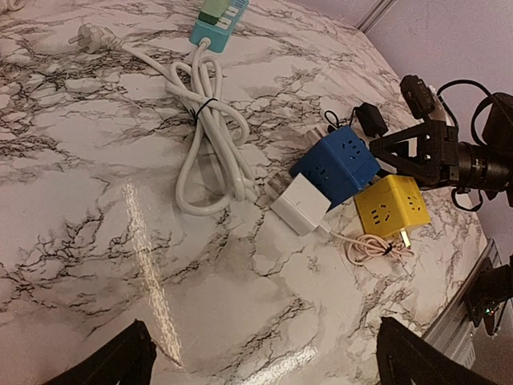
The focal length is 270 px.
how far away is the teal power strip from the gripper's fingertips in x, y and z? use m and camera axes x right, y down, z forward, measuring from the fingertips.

-0.055, -0.260, 0.201

